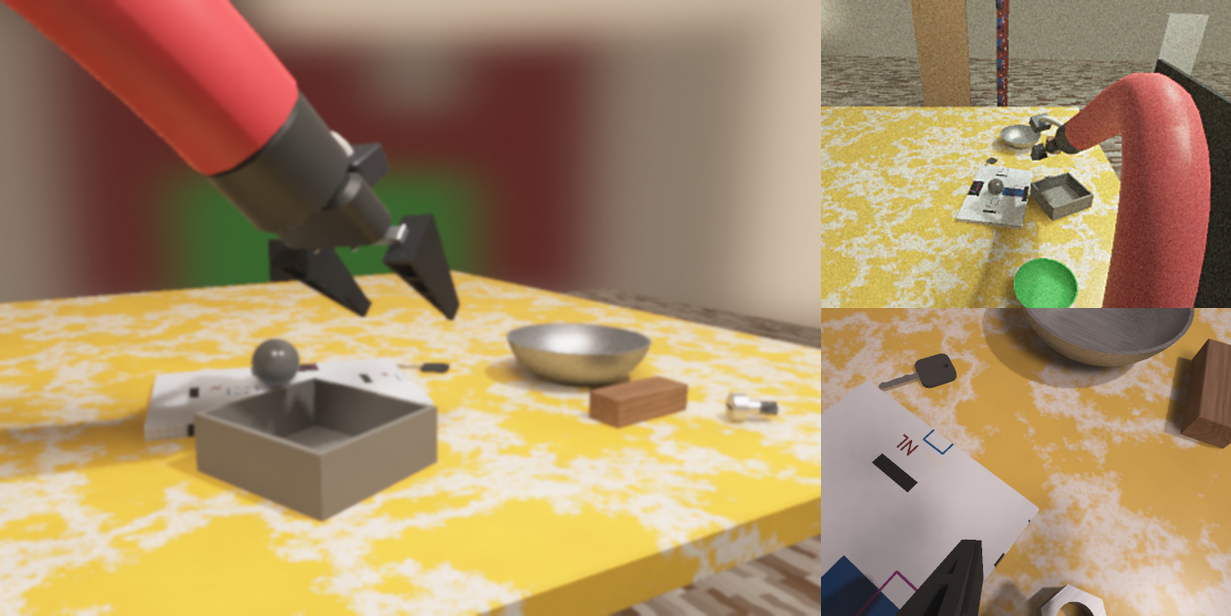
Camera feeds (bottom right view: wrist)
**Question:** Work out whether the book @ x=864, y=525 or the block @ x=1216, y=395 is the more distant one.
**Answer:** The block

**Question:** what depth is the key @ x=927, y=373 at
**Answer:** 23 centimeters

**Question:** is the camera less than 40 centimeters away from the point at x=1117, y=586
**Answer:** Yes

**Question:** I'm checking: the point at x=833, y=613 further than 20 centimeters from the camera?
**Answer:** No

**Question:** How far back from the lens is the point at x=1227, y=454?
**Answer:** 23 centimeters

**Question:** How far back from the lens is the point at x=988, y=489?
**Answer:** 19 centimeters

